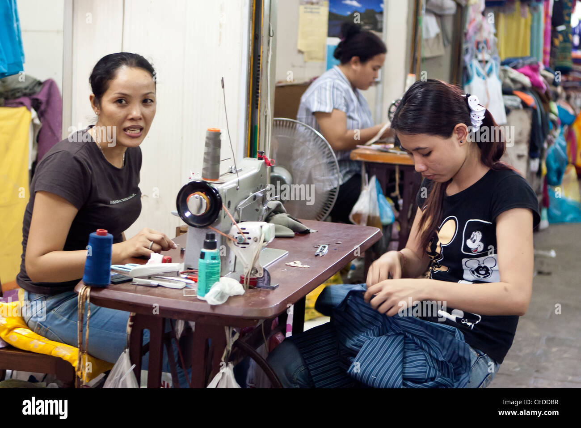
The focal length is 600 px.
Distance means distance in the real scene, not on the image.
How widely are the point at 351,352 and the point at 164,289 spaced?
1.97 ft

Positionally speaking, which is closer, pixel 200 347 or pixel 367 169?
pixel 200 347

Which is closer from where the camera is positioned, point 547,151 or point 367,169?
point 367,169

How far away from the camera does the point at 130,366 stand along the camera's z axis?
65.5 inches

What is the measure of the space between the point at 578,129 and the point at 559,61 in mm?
1245

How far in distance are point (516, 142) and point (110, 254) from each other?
5.09 m

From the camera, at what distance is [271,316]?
1.48m

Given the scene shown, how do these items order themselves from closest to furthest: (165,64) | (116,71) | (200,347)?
(200,347) < (116,71) < (165,64)

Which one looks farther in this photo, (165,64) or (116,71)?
(165,64)

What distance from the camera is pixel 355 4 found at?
5395mm

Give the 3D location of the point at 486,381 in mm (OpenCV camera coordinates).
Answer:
(580, 496, 1779)

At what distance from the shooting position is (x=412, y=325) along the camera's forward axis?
5.84 feet

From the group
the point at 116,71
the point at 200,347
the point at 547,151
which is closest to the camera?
the point at 200,347

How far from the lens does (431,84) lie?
1.85m

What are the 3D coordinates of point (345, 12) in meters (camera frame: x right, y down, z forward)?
(0.50, -1.81, 5.40)

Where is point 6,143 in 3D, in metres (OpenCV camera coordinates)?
(-1.60, -0.40, 3.39)

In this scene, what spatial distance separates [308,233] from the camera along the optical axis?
8.00ft

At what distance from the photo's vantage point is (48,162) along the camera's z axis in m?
1.87

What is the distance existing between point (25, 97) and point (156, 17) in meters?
0.90

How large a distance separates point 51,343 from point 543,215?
20.4 ft

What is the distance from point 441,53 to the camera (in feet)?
19.7

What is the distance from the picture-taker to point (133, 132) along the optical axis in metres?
2.12

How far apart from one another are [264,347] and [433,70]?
445 centimetres
